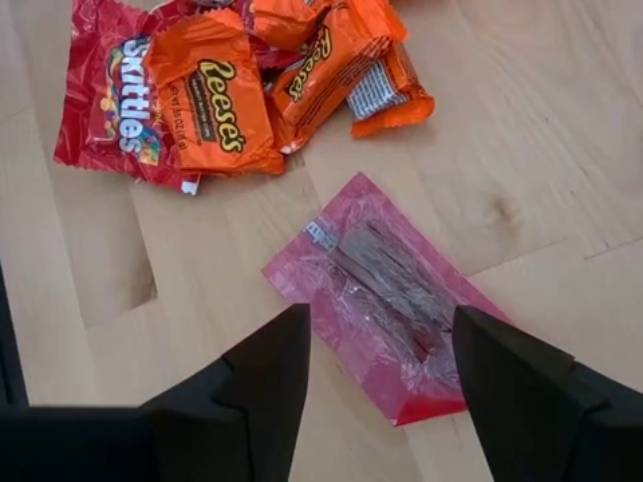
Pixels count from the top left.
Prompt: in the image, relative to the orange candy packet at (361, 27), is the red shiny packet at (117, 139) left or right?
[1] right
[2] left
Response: 2

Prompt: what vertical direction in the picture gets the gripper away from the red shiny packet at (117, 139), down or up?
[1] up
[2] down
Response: 2

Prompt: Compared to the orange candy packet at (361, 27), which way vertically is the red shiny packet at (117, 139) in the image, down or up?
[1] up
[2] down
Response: 2

